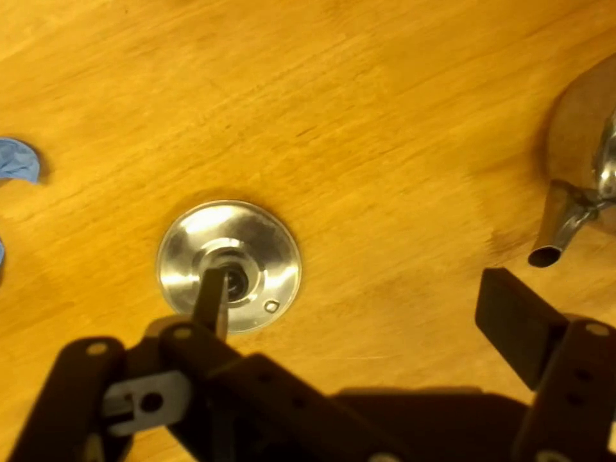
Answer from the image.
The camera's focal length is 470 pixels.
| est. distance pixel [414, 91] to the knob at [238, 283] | 161 mm. |
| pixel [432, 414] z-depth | 91 mm. |
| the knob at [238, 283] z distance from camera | 295 mm. |
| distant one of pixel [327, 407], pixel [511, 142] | Pixel [511, 142]. |
